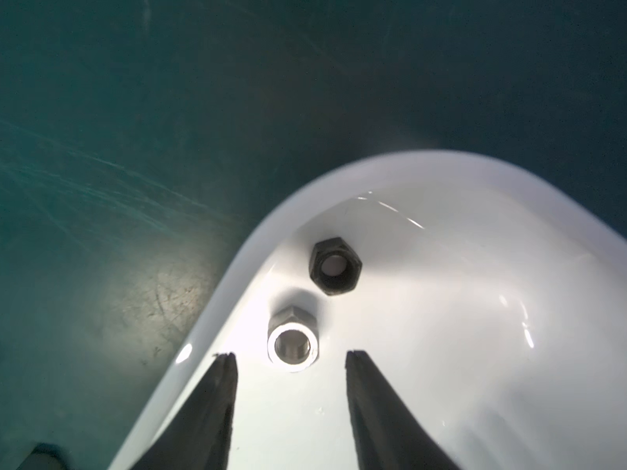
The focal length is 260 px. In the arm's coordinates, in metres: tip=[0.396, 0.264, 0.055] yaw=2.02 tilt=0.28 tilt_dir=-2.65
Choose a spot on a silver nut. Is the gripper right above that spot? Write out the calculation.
Silver nut: pixel (292, 344)
Going straight down, the gripper lands at: (295, 335)
Gap right in the picture ≈ -0.001 m
Gap up in the picture ≈ -0.004 m
Picture right, in the arm's axes = (cos(yaw), sin(yaw)) = (cos(2.02), sin(2.02)) = (-0.434, 0.901)
Picture up, in the arm's axes = (-sin(yaw), cos(yaw)) = (-0.901, -0.434)
Move = gap right * picture right + gap up * picture up = -0.001 * (-0.434, 0.901) + (-0.004) * (-0.901, -0.434) = (0.004, 0.001) m
Goal = tip + move = (0.396, 0.264) + (0.004, 0.001) = (0.400, 0.265) m
Length of the move = sqrt(0.004^2 + 0.001^2) = 0.004 m
Lined up (within 0.02 m)? 0.004 < 0.02, so yes
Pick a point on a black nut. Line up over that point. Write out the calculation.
Black nut: pixel (336, 267)
Going straight down, the gripper lands at: (295, 335)
Gap right in the picture ≈ 0.017 m
Gap up in the picture ≈ 0.031 m
Picture right, in the arm's axes = (cos(yaw), sin(yaw)) = (cos(2.02), sin(2.02)) = (-0.434, 0.901)
Picture up, in the arm's axes = (-sin(yaw), cos(yaw)) = (-0.901, -0.434)
Move = gap right * picture right + gap up * picture up = 0.017 * (-0.434, 0.901) + 0.031 * (-0.901, -0.434) = (-0.035, 0.002) m
Goal = tip + move = (0.396, 0.264) + (-0.035, 0.002) = (0.361, 0.266) m
Length of the move = sqrt((-0.035)^2 + 0.002^2) = 0.035 m
Already lined up (within 0.02 m)? 0.035 >= 0.02, so no
